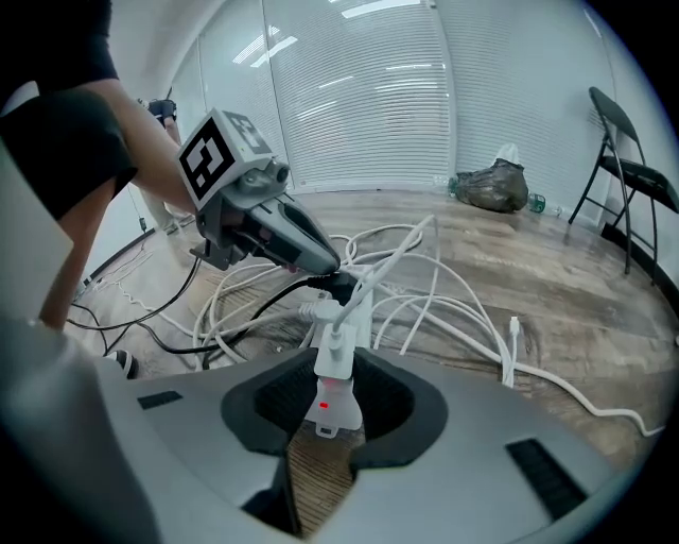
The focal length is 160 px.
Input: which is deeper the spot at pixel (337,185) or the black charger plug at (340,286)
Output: spot at pixel (337,185)
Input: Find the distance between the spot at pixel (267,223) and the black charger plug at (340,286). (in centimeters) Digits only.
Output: 9.7
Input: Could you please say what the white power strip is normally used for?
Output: Powering several electrical devices
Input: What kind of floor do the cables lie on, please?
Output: The cables lie on a wood-look floor.
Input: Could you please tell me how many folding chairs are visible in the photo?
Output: There is one folding chair.
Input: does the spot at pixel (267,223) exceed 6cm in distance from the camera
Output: yes
